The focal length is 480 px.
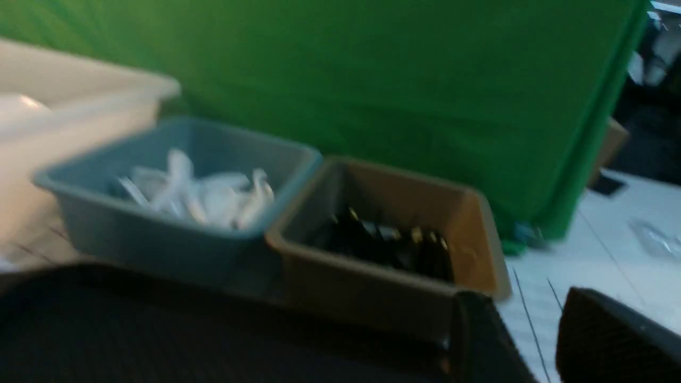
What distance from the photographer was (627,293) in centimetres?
67.9

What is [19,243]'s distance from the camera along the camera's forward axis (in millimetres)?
483

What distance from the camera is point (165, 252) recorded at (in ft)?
1.494

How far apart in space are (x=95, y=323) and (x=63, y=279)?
6.2cm

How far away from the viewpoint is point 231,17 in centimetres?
65.0

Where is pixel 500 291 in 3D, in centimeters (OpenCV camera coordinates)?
(13.7, 8.3, 44.0)

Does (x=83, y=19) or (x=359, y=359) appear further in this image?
(x=83, y=19)

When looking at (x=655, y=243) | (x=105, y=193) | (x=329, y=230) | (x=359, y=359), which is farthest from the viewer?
(x=655, y=243)

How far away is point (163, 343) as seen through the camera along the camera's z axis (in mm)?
404

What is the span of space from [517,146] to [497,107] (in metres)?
0.060

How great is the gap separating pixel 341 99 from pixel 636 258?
55.6 centimetres

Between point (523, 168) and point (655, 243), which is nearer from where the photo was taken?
point (523, 168)

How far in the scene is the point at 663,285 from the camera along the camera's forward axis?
72.4 cm

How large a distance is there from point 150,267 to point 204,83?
12.44 inches

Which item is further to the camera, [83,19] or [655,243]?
[655,243]

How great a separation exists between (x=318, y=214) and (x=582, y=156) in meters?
0.373

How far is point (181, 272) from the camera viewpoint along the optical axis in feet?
1.549

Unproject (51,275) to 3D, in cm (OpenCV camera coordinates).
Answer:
(-26.6, 6.7, 43.2)

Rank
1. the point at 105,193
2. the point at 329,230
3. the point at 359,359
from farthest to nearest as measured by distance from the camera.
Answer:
the point at 329,230 > the point at 105,193 > the point at 359,359

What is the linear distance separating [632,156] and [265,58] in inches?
50.05

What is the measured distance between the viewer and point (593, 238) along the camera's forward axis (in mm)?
845

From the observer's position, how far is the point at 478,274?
0.521 metres

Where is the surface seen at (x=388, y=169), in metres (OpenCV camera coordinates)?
(0.052, -0.043, 0.670)
